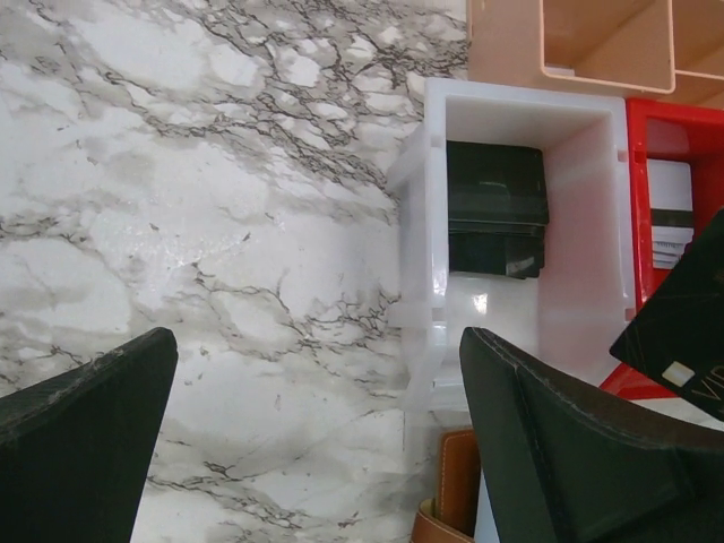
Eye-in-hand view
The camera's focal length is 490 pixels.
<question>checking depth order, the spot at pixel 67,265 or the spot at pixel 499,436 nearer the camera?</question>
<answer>the spot at pixel 499,436</answer>
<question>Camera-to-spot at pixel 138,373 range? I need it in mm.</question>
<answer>approx. 118 millimeters</answer>
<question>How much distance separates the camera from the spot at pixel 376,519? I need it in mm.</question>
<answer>approx. 307 millimeters</answer>
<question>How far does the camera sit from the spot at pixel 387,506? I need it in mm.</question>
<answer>approx. 309 millimeters</answer>
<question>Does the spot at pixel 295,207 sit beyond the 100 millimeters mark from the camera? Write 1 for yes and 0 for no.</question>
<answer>1</answer>
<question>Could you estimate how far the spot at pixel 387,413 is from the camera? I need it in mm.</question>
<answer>approx. 315 millimeters</answer>
